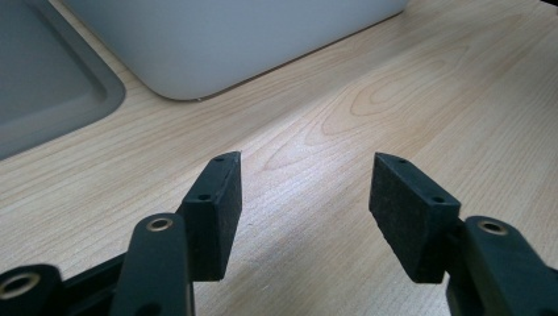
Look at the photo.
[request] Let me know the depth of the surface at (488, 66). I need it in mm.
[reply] 253 mm
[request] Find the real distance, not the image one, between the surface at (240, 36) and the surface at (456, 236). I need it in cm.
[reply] 14.8 cm
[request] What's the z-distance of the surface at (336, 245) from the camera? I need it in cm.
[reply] 12.9 cm
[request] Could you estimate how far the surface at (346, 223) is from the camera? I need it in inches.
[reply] 5.4 in
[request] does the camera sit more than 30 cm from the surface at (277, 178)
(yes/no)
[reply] No
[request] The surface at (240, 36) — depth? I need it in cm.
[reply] 16.6 cm
